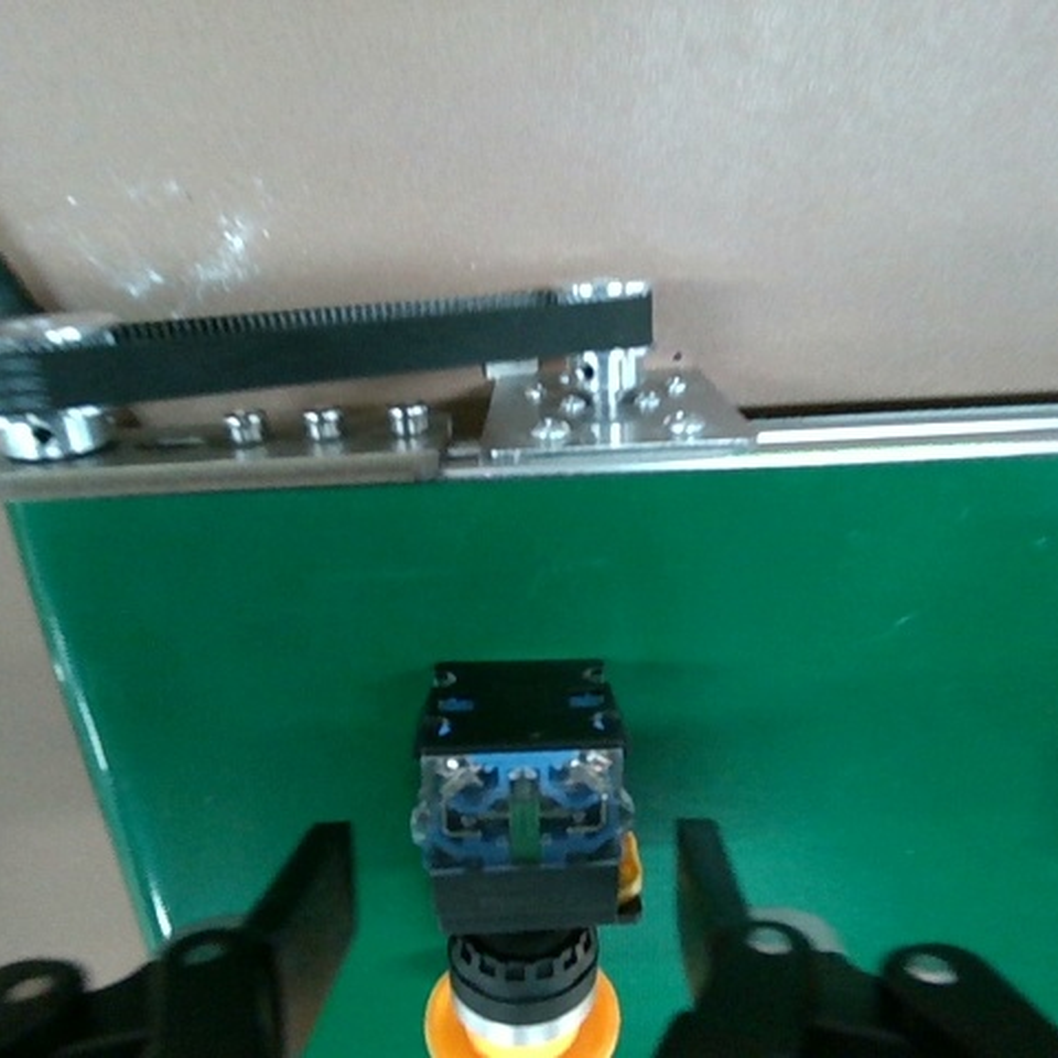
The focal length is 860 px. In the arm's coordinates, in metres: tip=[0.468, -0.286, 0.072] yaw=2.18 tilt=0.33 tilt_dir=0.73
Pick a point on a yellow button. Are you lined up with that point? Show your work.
Yellow button: pixel (521, 827)
Spot straight below the gripper: (515, 861)
Gap right in the image ≈ 0.002 m
Gap up in the image ≈ 0.022 m
Image right, in the arm's axes = (cos(yaw), sin(yaw)) = (cos(2.18), sin(2.18)) = (-0.572, 0.820)
Image up, in the arm's axes = (-sin(yaw), cos(yaw)) = (-0.820, -0.572)
Move = gap right * image right + gap up * image up = 0.002 * (-0.572, 0.820) + 0.022 * (-0.820, -0.572) = (-0.019, -0.011) m
Target = tip + move = (0.468, -0.286) + (-0.019, -0.011) = (0.449, -0.297) m
Distance to move = sqrt((-0.019)^2 + (-0.011)^2) = 0.022 m
Lined up (within 0.02 m)? 0.022 >= 0.02, so no
